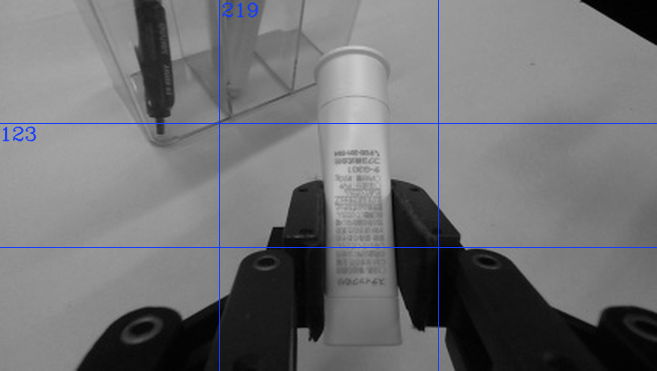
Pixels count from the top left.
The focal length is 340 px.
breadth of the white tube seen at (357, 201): 1.6 cm
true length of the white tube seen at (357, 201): 7.7 cm
